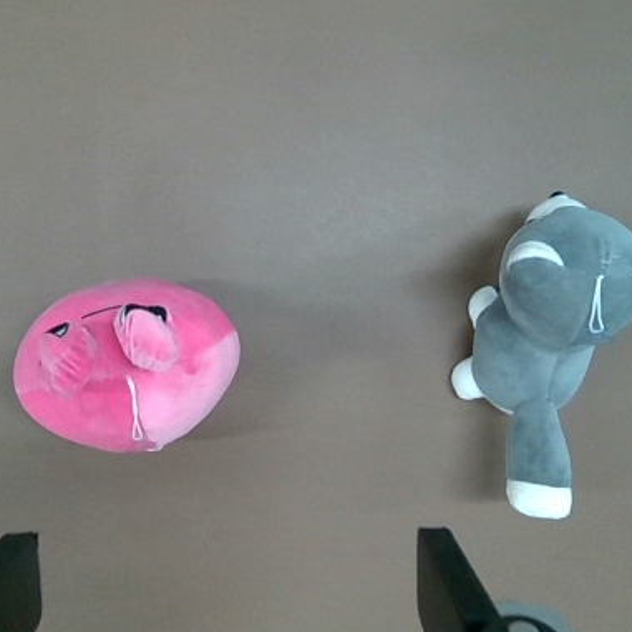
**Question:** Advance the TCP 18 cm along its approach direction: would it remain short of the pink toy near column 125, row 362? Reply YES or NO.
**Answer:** YES

